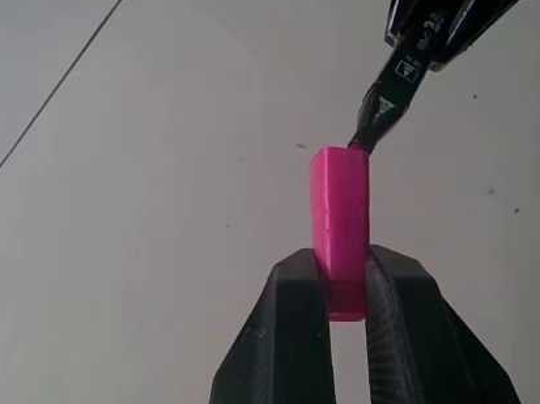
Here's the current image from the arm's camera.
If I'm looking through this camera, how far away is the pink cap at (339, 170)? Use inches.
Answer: 4.0
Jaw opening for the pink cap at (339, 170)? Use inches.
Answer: 0.4
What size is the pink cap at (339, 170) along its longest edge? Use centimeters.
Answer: 3.4
